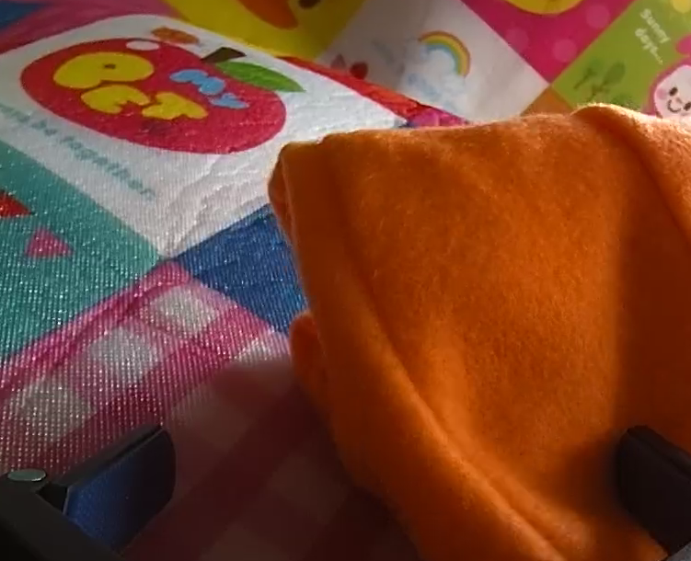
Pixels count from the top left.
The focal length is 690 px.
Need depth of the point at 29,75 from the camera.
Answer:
296 mm.
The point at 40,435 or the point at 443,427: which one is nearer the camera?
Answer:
The point at 443,427.
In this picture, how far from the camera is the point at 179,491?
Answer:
153 mm.
